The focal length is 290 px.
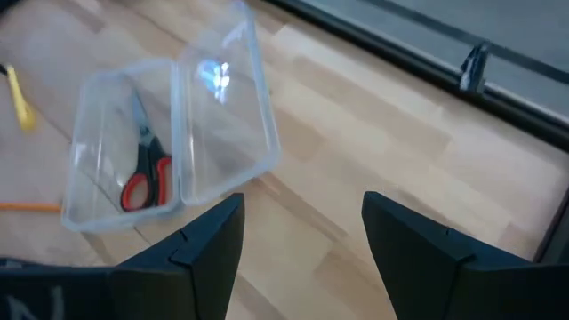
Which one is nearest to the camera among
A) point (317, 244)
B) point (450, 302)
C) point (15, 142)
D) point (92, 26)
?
point (450, 302)

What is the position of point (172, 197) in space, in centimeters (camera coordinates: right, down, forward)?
(-12.5, 4.2, 32.6)

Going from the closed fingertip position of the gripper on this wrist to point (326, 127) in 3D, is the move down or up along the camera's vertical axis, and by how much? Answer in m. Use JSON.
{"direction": "up", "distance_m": 0.059}

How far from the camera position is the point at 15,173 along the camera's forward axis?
1.210ft

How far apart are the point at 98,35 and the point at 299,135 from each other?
38.5cm

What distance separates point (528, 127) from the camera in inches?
12.84

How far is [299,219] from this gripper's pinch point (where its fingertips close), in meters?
0.208

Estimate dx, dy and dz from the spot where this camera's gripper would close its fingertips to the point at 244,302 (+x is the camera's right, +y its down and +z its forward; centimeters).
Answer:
(-4.9, 12.1, 17.2)

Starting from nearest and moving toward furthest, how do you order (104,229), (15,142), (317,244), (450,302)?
(450,302), (317,244), (104,229), (15,142)

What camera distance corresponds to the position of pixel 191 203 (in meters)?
0.322

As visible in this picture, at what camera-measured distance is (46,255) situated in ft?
1.047

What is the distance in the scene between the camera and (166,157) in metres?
0.348

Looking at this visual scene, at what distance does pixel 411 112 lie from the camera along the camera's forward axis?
35.6cm

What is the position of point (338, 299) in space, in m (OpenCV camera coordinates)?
(0.053, 0.133, 0.275)

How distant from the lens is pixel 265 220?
0.315 meters

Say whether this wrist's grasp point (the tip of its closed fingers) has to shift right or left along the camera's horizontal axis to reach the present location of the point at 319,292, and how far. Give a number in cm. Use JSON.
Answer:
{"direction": "right", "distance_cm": 2.5}

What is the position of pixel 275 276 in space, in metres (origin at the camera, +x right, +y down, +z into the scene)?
(-0.008, 0.116, 0.290)

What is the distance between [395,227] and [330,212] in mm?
233

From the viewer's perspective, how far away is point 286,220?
1.027 ft

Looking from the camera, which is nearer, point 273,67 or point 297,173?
point 297,173

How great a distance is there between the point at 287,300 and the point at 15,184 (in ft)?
1.207

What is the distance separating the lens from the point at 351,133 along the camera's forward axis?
1.152 feet

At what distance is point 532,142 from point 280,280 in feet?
1.048

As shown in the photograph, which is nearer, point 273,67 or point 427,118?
point 427,118

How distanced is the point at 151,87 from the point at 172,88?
0.055 m

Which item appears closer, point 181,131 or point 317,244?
point 317,244

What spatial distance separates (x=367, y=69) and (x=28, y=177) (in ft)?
1.518
